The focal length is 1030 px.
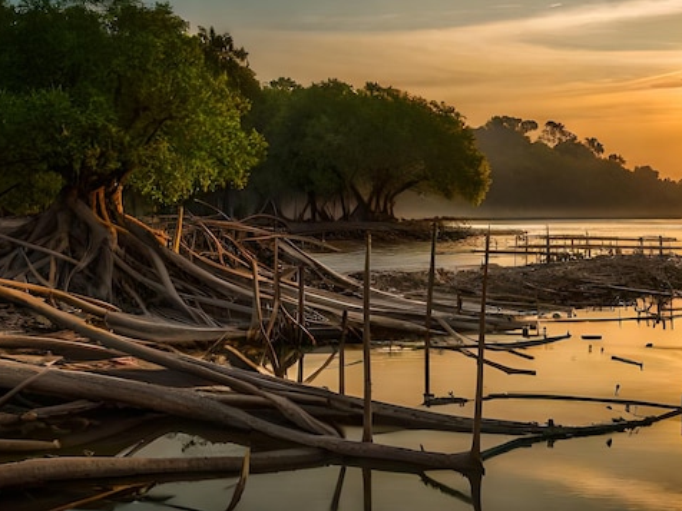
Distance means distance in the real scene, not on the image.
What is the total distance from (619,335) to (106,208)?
1252cm

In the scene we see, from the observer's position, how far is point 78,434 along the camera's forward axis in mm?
11551

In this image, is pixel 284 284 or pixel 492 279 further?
pixel 492 279

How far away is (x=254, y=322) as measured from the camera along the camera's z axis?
1796cm

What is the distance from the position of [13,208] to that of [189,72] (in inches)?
451

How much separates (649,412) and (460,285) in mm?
17722

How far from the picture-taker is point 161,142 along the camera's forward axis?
86.1 feet

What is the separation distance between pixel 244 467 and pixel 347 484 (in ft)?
6.23

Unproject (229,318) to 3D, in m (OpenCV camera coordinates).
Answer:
(-2.25, 1.28, 20.94)

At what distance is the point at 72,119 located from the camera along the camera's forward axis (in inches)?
944

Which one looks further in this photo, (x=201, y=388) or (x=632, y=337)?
(x=632, y=337)

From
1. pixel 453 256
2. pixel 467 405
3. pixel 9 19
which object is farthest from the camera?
pixel 453 256

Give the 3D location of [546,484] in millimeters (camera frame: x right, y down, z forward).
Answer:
(2151, 2399, 10919)

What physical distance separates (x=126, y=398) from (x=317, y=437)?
7.60 feet

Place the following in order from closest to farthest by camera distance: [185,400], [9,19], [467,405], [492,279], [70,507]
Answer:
[70,507], [185,400], [467,405], [9,19], [492,279]

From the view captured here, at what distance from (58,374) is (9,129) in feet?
47.5

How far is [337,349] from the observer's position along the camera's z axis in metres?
20.1

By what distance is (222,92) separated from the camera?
28838mm

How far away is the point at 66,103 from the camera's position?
24.2 m

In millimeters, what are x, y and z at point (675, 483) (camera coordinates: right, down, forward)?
(3602, 2453, 11269)

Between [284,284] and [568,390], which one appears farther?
[284,284]

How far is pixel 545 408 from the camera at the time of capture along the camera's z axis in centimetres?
1494

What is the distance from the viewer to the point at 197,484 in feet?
33.2
